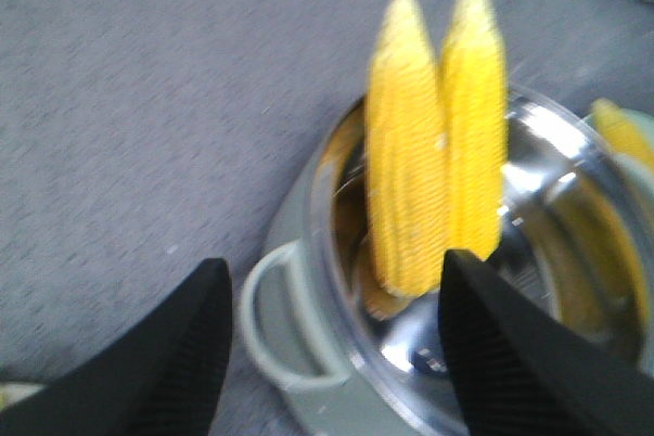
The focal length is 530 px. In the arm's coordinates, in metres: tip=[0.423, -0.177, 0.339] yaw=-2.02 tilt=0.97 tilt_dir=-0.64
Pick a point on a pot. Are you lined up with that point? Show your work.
Pot: pixel (358, 370)
Going straight down, the gripper lands at: (212, 424)
Error right in the picture ≈ 0.051 m
Error up in the picture ≈ 0.009 m
Picture right, in the arm's axes = (cos(yaw), sin(yaw)) = (cos(-2.02), sin(-2.02)) = (-0.434, -0.901)
Picture up, in the arm's axes = (-sin(yaw), cos(yaw)) = (0.901, -0.434)
Move = error right × picture right + error up × picture up = 0.051 × (-0.434, -0.901) + 0.009 × (0.901, -0.434) = (-0.014, -0.050) m
Goal = tip + move = (0.423, -0.177) + (-0.014, -0.050) = (0.409, -0.227) m
Distance to move = √((-0.014)² + (-0.050)²) = 0.052 m
Lined up (within 0.02 m)? 0.052 ≥ 0.02, so no
